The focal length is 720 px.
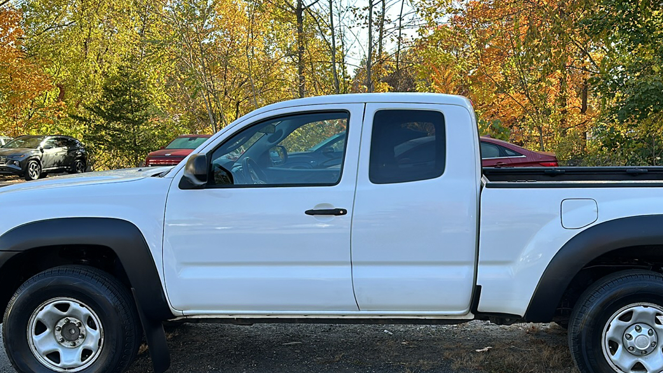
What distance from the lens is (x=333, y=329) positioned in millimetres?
6135

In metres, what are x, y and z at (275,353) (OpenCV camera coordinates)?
(-0.42, 1.27, 5.51)

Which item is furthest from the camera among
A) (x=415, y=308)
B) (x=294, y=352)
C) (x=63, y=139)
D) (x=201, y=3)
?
(x=63, y=139)

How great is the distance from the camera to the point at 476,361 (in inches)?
201

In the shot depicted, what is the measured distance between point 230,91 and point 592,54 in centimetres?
1050

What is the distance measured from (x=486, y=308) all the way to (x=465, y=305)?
13 centimetres

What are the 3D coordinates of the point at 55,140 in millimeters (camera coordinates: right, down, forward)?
(-9750, -1610, 26864)

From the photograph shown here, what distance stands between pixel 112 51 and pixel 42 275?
28.9 m

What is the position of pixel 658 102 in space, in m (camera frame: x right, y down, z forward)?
(5.55, -1.44, 11.88)

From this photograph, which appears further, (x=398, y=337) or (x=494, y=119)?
(x=494, y=119)

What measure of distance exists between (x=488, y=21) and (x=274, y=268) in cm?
1528

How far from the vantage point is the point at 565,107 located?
21.1 metres

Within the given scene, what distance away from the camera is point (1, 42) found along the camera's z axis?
28778mm

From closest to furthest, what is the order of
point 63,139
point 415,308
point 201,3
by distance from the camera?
point 415,308
point 201,3
point 63,139

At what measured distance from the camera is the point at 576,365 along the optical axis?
4354 mm

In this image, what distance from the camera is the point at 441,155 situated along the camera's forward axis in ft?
14.5

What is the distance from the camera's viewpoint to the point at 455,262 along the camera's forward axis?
4.29m

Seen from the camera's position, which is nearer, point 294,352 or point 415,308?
point 415,308

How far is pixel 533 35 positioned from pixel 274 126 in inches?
491

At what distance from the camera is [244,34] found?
2148 centimetres

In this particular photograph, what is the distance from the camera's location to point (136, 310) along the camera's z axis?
4.83 metres

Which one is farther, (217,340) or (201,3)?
(201,3)

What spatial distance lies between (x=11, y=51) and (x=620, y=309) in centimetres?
2827
